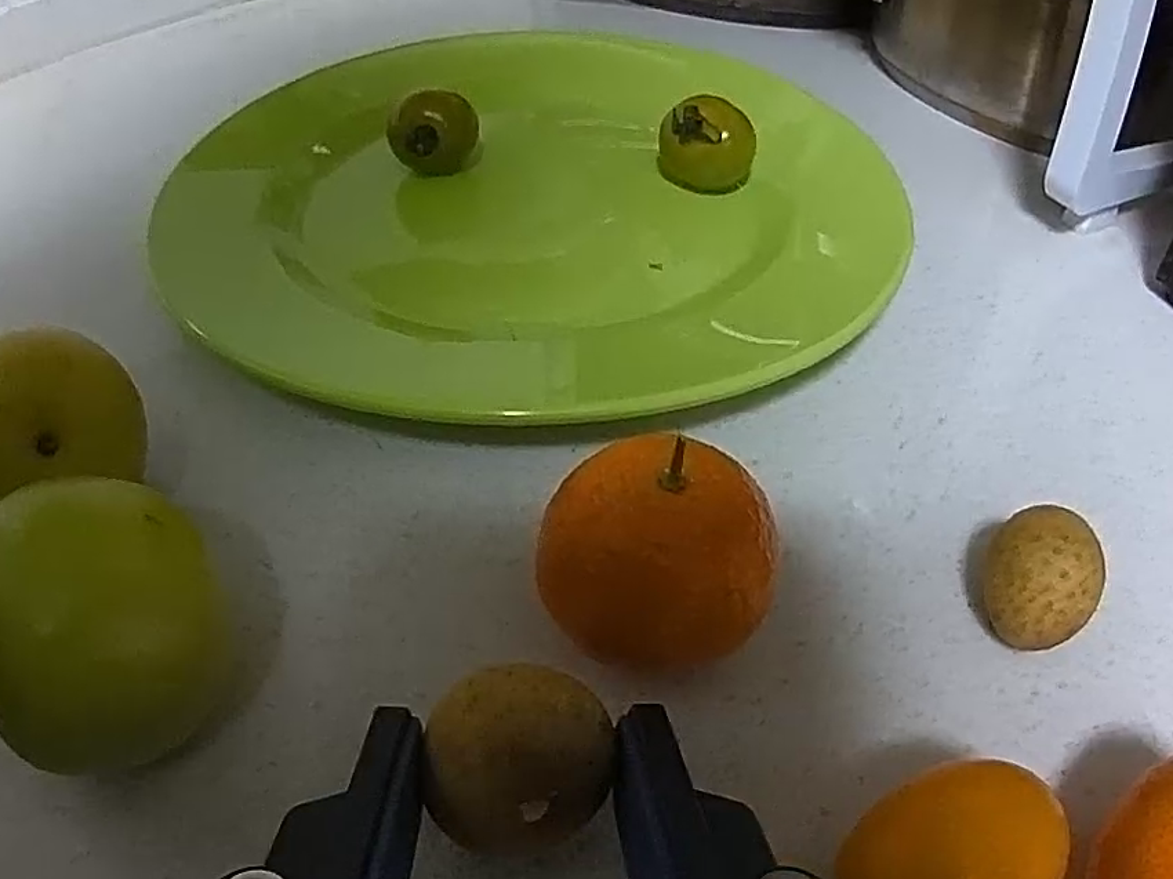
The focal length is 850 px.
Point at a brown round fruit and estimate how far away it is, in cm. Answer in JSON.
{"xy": [516, 769], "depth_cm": 10.7}
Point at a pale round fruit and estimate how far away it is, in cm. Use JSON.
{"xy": [40, 402], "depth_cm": 13.9}
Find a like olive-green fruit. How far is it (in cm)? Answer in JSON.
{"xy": [432, 134], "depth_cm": 24.0}
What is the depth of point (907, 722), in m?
0.138
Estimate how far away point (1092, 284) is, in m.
0.228
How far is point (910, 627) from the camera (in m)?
0.151
